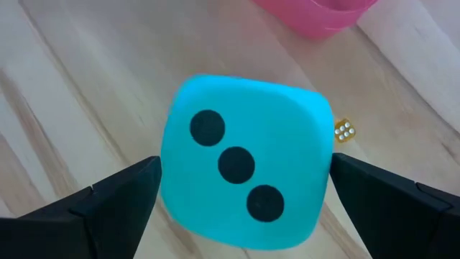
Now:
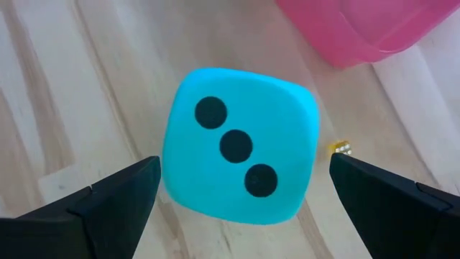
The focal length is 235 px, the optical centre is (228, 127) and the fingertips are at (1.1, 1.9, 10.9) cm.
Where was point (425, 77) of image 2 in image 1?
[423, 19]
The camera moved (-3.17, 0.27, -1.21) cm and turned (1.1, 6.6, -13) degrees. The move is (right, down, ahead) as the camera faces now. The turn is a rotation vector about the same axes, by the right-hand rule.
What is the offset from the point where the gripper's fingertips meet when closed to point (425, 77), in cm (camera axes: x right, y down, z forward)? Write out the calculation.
In image 1: (423, 19)
Lens distortion: small
Without the rotation = (423, 19) rotated by (-1.1, -6.6, 13) degrees = (397, 73)
Disparity in x = 397 - 425 = -28 px
Pixels from centre = 397 - 228 = 169 px
Depth = (focal length × move right - pixels from centre × move ahead) / disparity = (235 × (-3.17) - 169 × (-1.21)) / (-28) = (-744.95 - (-204.49)) / (-28) = -540.46 / (-28) = 19.3 cm
Right of the camera ≈ 16.4 cm
Down from the camera ≈ -4.2 cm
From the fingertips = (right, down, depth) - fingertips = (16.4, -4.2, 19.3) - (1.1, 1.9, 10.9) = (15.3, -6.1, 8.4) cm
Between the fingers? no
